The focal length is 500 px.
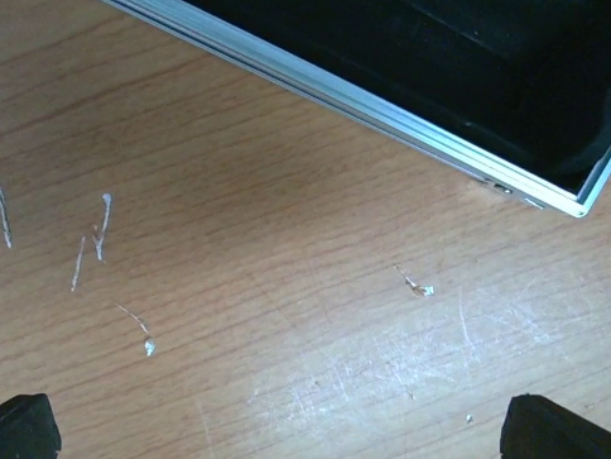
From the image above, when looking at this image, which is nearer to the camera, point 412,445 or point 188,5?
point 188,5

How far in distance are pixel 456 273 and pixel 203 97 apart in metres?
0.10

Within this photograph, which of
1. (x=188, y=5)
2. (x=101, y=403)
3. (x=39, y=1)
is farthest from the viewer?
(x=101, y=403)

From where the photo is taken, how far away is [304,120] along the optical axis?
0.486 feet

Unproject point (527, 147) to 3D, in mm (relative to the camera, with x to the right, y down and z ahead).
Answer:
(58, -22, 135)

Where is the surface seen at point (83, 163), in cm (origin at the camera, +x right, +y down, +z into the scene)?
(-6.5, -1.9, 14.2)

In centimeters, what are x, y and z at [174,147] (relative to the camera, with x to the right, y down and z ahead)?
(-3.9, -2.4, 14.5)

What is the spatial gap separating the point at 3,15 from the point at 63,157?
0.135 feet

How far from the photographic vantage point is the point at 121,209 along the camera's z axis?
146 mm

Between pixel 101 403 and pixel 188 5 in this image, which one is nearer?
pixel 188 5

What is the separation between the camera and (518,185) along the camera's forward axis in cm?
12.7

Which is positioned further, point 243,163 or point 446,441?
point 446,441

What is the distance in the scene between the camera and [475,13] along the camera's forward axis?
5.67 inches

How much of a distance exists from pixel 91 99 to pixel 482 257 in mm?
130

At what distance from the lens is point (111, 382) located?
0.509ft

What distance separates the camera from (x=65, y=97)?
0.14 m

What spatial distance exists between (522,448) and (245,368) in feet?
0.30

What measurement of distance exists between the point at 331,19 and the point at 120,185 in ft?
0.25

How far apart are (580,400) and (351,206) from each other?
109mm

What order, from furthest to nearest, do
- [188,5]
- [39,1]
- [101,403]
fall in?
[101,403] → [39,1] → [188,5]

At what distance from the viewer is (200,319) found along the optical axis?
155 mm

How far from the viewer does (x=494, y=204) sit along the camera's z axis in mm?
160

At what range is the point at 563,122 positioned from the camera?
0.431 feet
